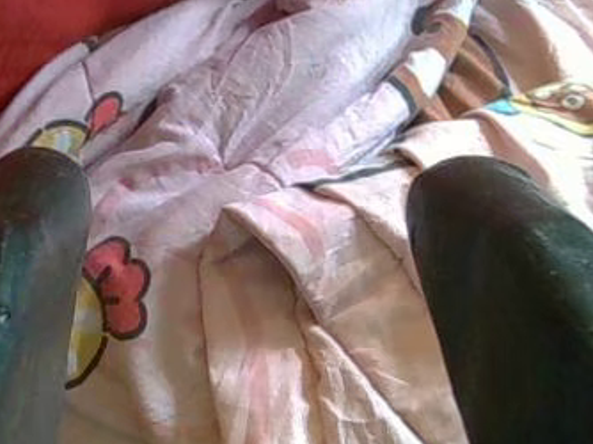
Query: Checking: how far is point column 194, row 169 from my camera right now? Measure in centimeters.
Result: 44.0 cm.
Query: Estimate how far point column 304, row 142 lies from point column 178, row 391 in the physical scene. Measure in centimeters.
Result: 16.8 cm.
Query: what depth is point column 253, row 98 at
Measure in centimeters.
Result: 47.4 cm.
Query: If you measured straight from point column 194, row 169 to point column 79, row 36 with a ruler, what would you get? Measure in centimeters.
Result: 12.1 cm.
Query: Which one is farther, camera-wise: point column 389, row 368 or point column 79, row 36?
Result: Point column 79, row 36.
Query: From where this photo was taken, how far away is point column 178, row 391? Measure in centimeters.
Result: 38.3 cm.
